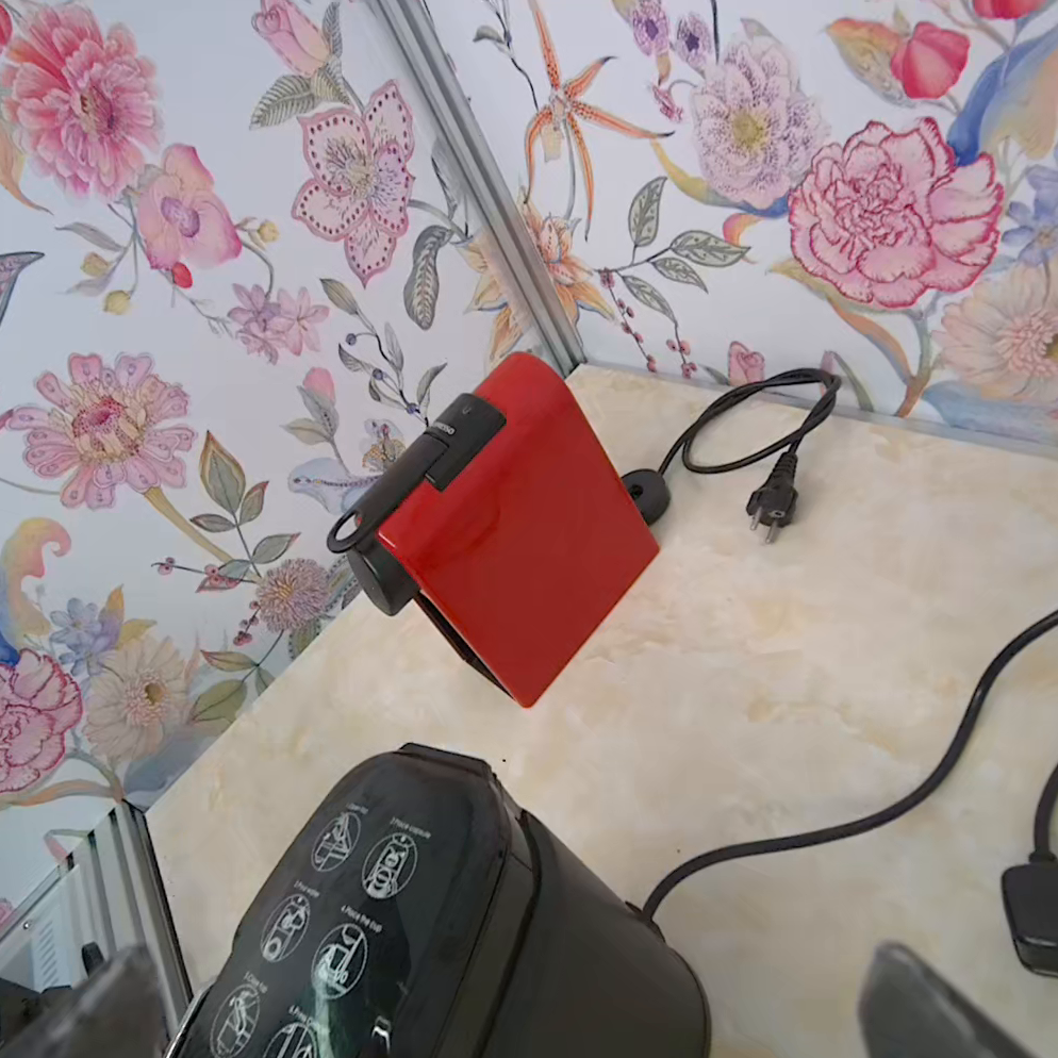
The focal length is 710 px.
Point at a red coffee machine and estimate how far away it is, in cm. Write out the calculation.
Pixel: (500, 532)
Endpoints: (414, 440), (601, 617)
Apparent size = sqrt((601 - 414)**2 + (617 - 440)**2) = 257 px
Actual size ~ 20.7 cm
Distance = focal length * actual size / apparent size = 710 * 20.7 / 257 = 57.2 cm
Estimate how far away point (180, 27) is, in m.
0.630
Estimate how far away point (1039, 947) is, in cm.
31.6
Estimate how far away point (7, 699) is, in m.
0.723
